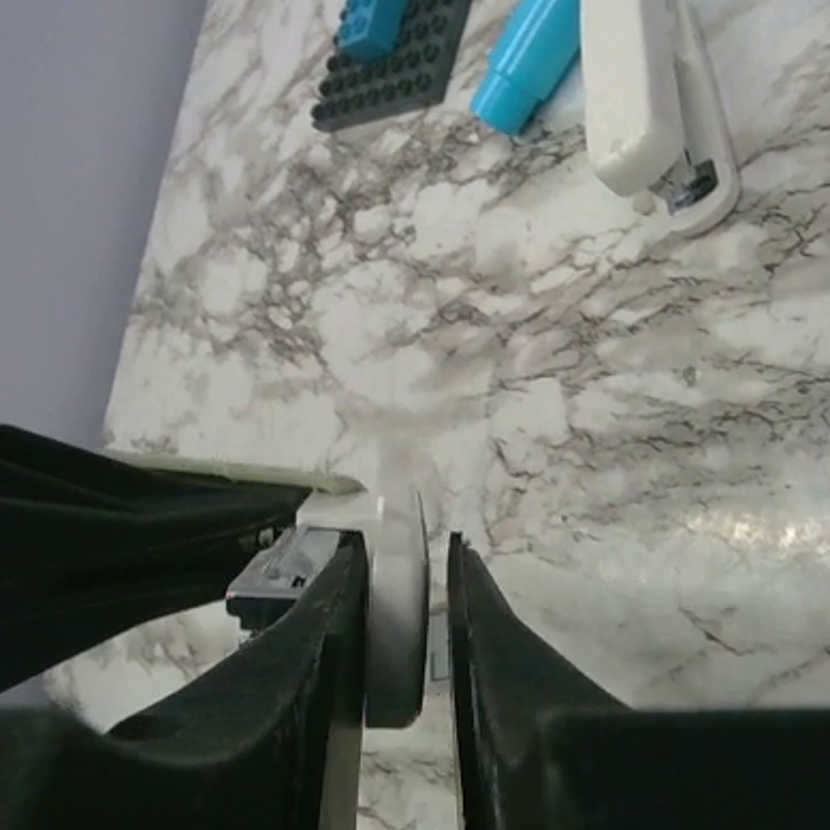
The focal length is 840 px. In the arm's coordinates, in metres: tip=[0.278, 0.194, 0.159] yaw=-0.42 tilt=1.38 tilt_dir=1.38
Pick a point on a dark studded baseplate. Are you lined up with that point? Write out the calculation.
Dark studded baseplate: at (359, 92)
Going straight down, the gripper lands at: (408, 569)
Offset right in the picture ≈ -0.196 m
Offset up in the picture ≈ 0.351 m
Picture right, in the arm's axes = (cos(yaw), sin(yaw)) = (cos(-0.42), sin(-0.42)) = (0.913, -0.408)
Picture up, in the arm's axes = (-sin(yaw), cos(yaw)) = (0.408, 0.913)
Move = offset right × picture right + offset up × picture up = -0.196 × (0.913, -0.408) + 0.351 × (0.408, 0.913) = (-0.036, 0.400) m
Target = tip + move = (0.278, 0.194) + (-0.036, 0.400) = (0.242, 0.594) m
Length of the move = √((-0.036)² + 0.400²) = 0.402 m
Lined up (within 0.02 m)? 0.402 ≥ 0.02, so no
